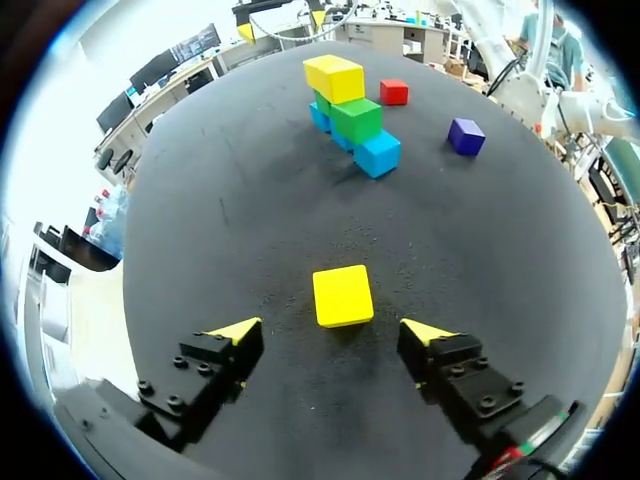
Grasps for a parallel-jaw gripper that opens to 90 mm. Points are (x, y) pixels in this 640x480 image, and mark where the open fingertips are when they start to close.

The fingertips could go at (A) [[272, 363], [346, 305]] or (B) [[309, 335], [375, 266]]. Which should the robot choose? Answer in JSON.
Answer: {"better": "B", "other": "finger_hits_object"}

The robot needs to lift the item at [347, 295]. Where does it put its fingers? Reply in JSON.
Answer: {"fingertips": [[305, 306], [384, 296]]}

